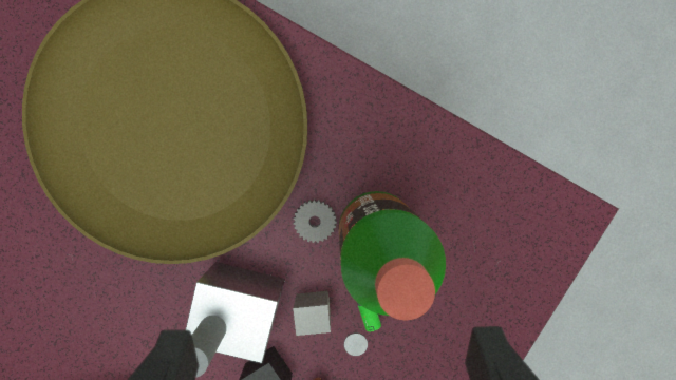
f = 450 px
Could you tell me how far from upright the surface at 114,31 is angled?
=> 64°
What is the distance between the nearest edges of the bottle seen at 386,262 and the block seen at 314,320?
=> 37 mm
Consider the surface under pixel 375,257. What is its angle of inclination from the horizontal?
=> 58°
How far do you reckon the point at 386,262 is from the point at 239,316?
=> 150 mm
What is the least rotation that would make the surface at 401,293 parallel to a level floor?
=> 0°
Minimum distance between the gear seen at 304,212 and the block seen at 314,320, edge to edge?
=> 47 mm
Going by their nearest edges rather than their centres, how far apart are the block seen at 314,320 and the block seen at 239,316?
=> 13 mm
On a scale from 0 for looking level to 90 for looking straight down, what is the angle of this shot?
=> 83°
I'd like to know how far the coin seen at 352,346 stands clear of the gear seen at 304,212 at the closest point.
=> 90 mm
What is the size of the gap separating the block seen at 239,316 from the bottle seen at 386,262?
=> 59 mm
